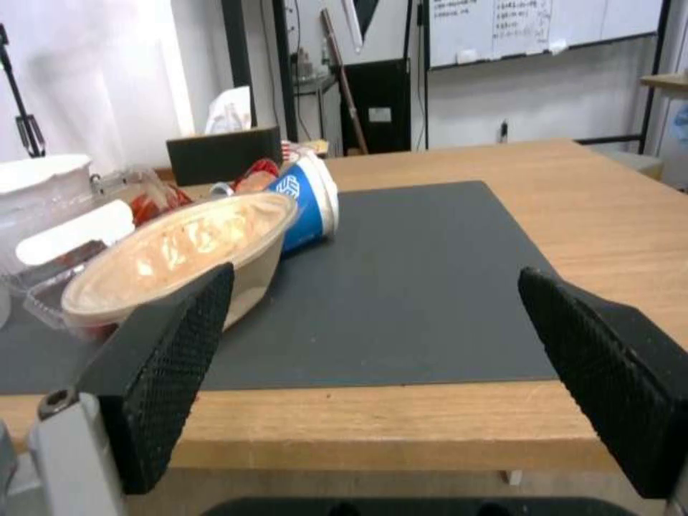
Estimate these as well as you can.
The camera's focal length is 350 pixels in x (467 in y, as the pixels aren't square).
Input: If you measured from the camera, how much farther would the spot at (557, 227) be than the spot at (655, 311), in centimetres?
Output: Along the viewing axis, the spot at (557, 227) lies beyond the spot at (655, 311) by 12.6 cm.
Input: How distant is the spot at (557, 227) from the spot at (125, 217), in centimetres?
Output: The Euclidean distance from the spot at (125, 217) to the spot at (557, 227) measures 52.1 cm.
Input: Depth estimate for the spot at (125, 217), please. Answer in centimetres.
Output: Measured from the camera, the spot at (125, 217) is 44.5 cm away.
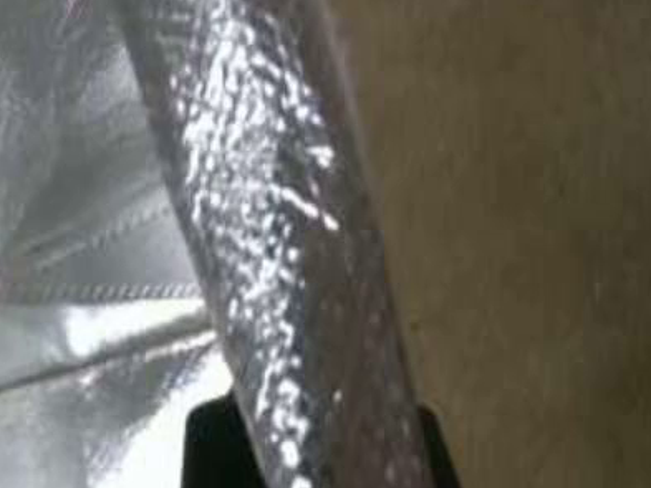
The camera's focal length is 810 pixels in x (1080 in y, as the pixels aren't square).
Input: How distant is the spot at (459, 47) from the spot at (593, 300), in centimetres?
Output: The Euclidean distance from the spot at (593, 300) to the spot at (459, 47) measures 22.9 cm.
Input: Depth estimate for the spot at (456, 105), please. Answer in centimetres.
Output: Measured from the camera, the spot at (456, 105) is 70.4 cm away.
